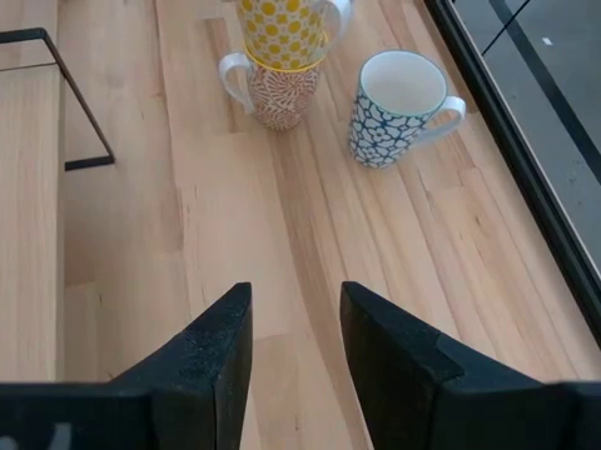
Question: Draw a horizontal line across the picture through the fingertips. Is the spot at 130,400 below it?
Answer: yes

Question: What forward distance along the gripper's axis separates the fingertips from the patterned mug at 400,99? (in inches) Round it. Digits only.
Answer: 13

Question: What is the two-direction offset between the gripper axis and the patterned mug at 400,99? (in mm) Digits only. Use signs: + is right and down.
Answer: (127, -35)

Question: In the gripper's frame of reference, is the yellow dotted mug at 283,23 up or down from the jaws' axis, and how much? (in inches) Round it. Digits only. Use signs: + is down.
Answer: -4

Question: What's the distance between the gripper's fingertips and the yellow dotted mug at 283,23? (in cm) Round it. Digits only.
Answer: 31

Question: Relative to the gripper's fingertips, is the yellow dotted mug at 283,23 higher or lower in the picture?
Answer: higher

